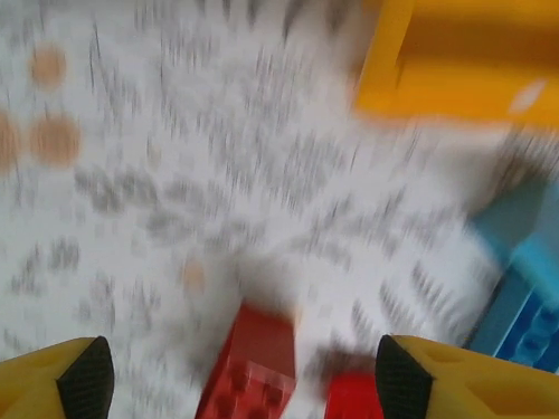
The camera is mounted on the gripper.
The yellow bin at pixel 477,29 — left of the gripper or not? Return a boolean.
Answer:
false
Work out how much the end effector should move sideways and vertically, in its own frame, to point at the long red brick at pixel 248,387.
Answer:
right: 0.4 centimeters and down: 8.2 centimeters
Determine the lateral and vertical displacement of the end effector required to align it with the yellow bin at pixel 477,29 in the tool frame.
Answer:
right: 11.1 centimeters and up: 5.4 centimeters
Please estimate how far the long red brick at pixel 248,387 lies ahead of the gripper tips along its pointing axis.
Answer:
roughly 6.2 centimeters
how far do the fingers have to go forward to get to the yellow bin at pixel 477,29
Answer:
roughly 14.6 centimeters
